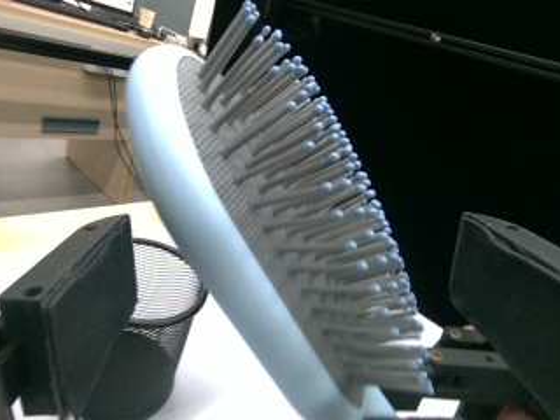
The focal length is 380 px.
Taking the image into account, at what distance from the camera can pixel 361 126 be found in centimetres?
132.8

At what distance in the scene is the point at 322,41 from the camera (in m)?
1.385

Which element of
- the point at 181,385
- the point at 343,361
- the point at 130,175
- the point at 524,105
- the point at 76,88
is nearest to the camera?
the point at 343,361

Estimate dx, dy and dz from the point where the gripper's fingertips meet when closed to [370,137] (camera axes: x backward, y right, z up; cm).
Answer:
(-119.9, 30.1, 25.3)

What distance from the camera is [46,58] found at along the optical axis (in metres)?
1.173

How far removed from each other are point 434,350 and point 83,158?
6.486ft

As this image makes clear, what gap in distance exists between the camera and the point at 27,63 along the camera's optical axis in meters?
1.144

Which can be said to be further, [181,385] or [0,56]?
[0,56]

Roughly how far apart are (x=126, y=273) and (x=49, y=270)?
2.6 cm

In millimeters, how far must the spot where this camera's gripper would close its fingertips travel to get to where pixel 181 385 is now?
236

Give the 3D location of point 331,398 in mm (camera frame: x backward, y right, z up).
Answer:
(-92, 12, -45)

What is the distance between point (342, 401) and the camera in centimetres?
9.5

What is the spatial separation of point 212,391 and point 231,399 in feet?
0.055

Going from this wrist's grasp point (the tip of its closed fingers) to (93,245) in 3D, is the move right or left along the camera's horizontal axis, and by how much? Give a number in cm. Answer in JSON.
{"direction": "left", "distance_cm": 4.1}

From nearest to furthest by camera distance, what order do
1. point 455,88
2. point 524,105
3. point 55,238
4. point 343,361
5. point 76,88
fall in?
point 343,361
point 55,238
point 524,105
point 455,88
point 76,88

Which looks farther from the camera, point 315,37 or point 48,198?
point 48,198

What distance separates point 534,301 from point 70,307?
0.284 ft

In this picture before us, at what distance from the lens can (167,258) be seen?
0.911 feet

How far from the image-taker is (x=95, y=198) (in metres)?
1.659

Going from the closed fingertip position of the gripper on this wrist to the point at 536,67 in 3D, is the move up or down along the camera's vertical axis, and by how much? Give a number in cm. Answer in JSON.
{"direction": "up", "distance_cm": 36.0}

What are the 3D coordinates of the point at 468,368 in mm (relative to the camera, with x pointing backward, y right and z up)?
(-166, 79, -67)

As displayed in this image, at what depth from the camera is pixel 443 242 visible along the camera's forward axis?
1.205 meters

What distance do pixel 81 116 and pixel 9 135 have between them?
249 millimetres

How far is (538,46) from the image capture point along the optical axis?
98.6cm

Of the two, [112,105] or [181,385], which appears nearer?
[181,385]

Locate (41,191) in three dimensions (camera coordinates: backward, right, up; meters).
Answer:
(-1.557, -1.034, 0.079)

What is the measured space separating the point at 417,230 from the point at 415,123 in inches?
13.27
